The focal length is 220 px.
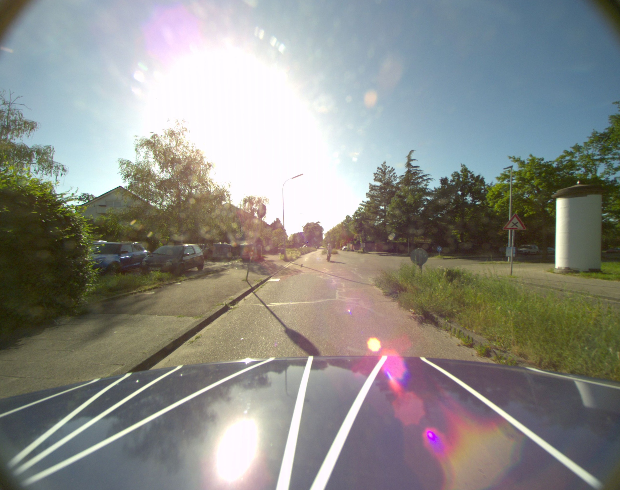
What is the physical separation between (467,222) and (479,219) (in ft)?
6.31

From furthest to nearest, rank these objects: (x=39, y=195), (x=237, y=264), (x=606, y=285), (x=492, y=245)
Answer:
(x=492, y=245), (x=237, y=264), (x=606, y=285), (x=39, y=195)

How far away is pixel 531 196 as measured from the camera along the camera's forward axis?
23.2m

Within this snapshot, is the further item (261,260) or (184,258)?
(261,260)

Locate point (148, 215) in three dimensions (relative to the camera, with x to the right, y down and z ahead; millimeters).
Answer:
(-15425, -3017, 20606)

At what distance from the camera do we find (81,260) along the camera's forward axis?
4664mm

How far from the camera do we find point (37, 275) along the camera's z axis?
3.91 metres

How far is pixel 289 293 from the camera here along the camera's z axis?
769 cm

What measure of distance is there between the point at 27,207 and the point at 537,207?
104ft

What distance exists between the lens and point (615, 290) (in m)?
7.63

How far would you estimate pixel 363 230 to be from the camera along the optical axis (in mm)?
42130

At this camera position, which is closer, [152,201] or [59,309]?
[59,309]

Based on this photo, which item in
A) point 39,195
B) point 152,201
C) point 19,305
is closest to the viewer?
point 19,305

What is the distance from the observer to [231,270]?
13464 millimetres

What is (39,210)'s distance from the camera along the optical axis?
13.7 ft

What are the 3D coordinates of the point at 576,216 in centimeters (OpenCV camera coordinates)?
(1218, -142, 1000)

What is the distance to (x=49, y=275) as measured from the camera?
4090 millimetres

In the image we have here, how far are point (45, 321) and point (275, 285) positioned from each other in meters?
6.28

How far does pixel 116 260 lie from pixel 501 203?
98.4 ft

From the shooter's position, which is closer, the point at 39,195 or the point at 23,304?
the point at 23,304

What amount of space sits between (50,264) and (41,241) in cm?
44

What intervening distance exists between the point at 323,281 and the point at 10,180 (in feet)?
29.8

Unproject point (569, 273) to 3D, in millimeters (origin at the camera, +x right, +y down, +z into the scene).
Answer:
(12117, 1205, 10211)
